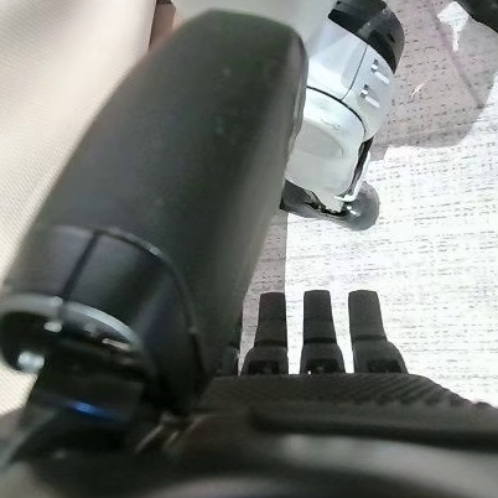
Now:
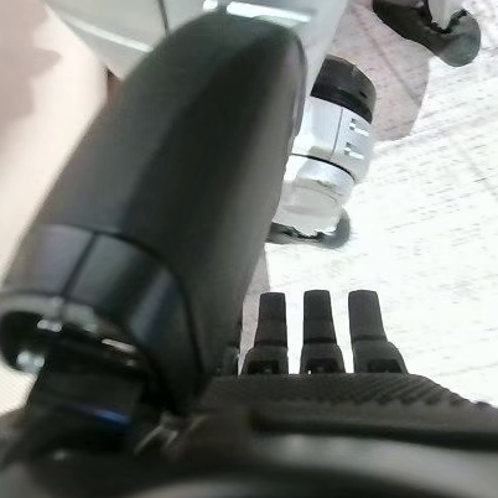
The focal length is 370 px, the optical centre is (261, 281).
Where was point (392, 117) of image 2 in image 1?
[444, 102]
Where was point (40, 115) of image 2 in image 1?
[81, 31]
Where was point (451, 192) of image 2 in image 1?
[491, 192]
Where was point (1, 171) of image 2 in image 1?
[33, 80]
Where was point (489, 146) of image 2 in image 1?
out of view
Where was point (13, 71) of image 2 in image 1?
out of view
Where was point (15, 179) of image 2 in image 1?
[45, 91]
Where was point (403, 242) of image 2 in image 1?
[430, 235]
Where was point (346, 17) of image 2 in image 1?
out of view
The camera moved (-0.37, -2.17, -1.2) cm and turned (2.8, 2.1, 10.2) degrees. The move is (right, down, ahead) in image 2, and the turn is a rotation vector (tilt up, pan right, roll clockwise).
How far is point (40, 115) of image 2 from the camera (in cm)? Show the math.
Match in image 1: (81, 31)
Lens distortion: small
Corrected for the turn = (81, 31) rotated by (-2.8, -2.1, -10.2) degrees = (30, 88)
Disparity in y = 88 - 115 = -27 px
Pixels from centre = 88 - 281 = -193 px
Depth = (focal length × move down - pixels from centre × move ahead) / disparity = (370 × (-2.17) - (-193) × (-1.2)) / (-27) = (-802.9 - 231.6) / (-27) = -1034.5 / (-27) = 38.3 cm
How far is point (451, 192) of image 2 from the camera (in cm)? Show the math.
Match in image 1: (491, 192)
Lens distortion: small
Corrected for the turn = (491, 192) rotated by (-2.8, -2.1, -10.2) degrees = (453, 176)
Disparity in y = 176 - 192 = -16 px
Pixels from centre = 176 - 281 = -105 px
Depth = (focal length × move down - pixels from centre × move ahead) / disparity = (370 × (-2.17) - (-105) × (-1.2)) / (-16) = (-802.9 - 126) / (-16) = -928.9 / (-16) = 58.1 cm
